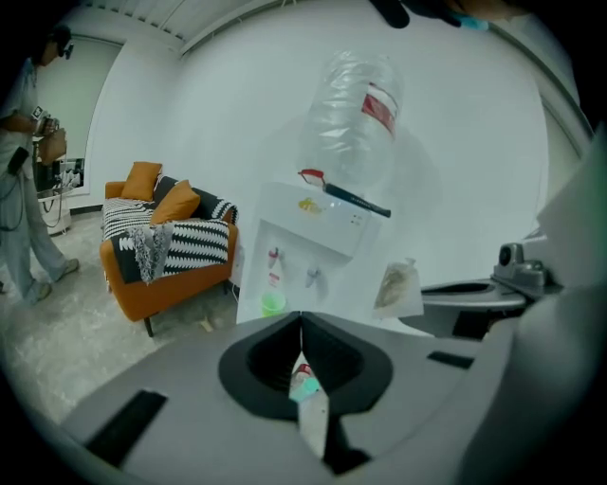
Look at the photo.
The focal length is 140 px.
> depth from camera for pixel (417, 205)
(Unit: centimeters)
46.8cm
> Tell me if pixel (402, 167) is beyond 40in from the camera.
no
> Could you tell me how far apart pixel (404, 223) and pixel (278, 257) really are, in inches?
19.6in
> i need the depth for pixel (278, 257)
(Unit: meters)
0.399m
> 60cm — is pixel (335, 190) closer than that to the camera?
yes
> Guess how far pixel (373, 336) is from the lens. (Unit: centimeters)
5.8cm
